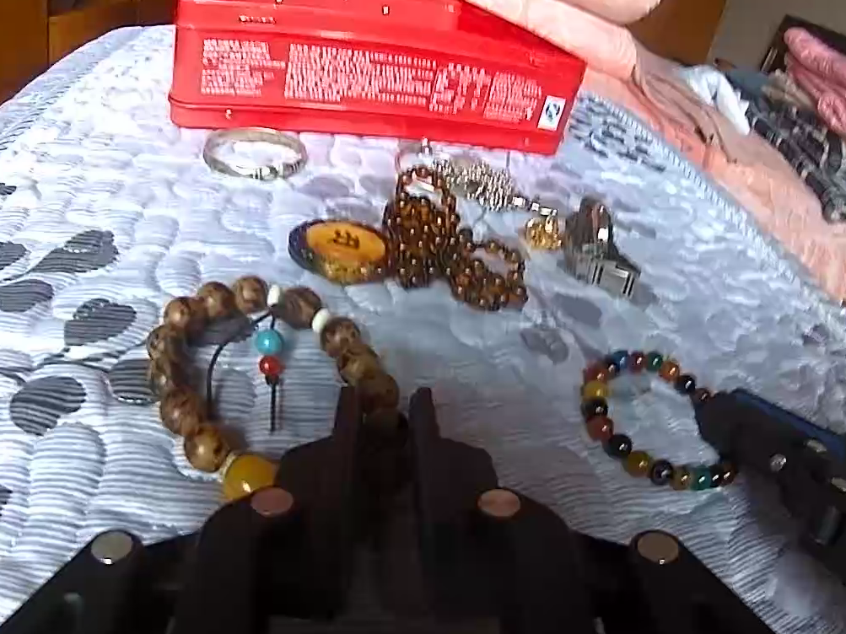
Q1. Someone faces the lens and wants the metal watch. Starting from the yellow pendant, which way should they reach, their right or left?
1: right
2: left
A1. 2

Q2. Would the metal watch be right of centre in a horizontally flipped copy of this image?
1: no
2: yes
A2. 1

